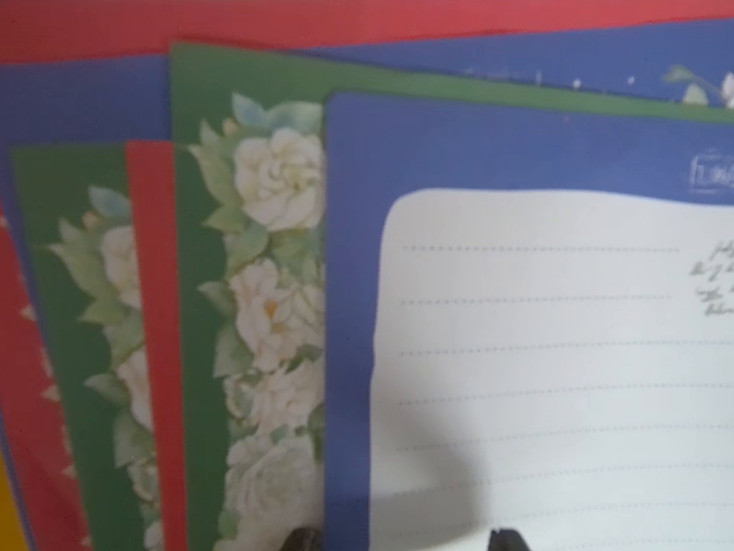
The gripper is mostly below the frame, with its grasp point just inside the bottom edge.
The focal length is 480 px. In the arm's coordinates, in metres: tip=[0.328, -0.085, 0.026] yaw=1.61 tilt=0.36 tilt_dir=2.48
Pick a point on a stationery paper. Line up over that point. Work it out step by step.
Stationery paper: pixel (699, 350)
Going straight down, the gripper lands at: (392, 524)
Error right in the picture: about 0.064 m
Error up in the picture: about 0.034 m
Picture right, in the arm's axes = (cos(yaw), sin(yaw)) = (cos(1.61), sin(1.61)) = (-0.039, 0.999)
Picture up, in the arm's axes = (-sin(yaw), cos(yaw)) = (-0.999, -0.039)
Move = error right * picture right + error up * picture up = 0.064 * (-0.039, 0.999) + 0.034 * (-0.999, -0.039) = (-0.036, 0.063) m
New position = tip + move = (0.328, -0.085) + (-0.036, 0.063) = (0.292, -0.022) m
Distance to move = sqrt((-0.036)^2 + 0.063^2) = 0.073 m
Already lined up (within 0.02 m)? 0.073 >= 0.02, so no
